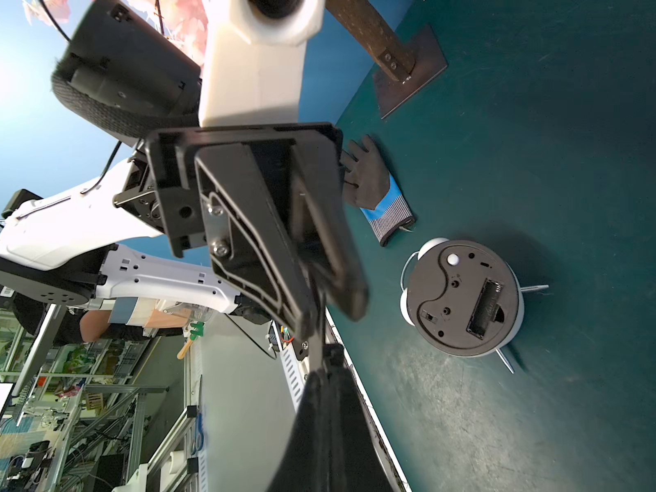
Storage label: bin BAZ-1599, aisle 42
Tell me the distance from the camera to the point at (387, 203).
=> 47.9 cm
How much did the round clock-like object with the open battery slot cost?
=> Can't tell from the photo.
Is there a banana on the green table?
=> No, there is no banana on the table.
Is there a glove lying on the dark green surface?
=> Yes, there is.
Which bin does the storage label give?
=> BAZ-1599
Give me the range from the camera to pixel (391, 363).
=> 40.3 cm
